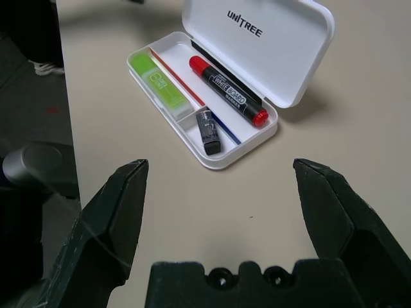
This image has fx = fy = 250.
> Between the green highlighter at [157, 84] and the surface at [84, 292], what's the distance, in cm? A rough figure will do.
about 25 cm
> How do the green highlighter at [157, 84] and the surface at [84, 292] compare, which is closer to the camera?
the surface at [84, 292]
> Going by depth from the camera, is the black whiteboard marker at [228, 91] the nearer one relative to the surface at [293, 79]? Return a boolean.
false
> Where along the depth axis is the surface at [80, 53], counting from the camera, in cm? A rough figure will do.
about 36 cm
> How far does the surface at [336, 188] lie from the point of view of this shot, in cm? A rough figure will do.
about 9 cm
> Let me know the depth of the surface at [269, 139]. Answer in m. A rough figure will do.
about 0.25 m
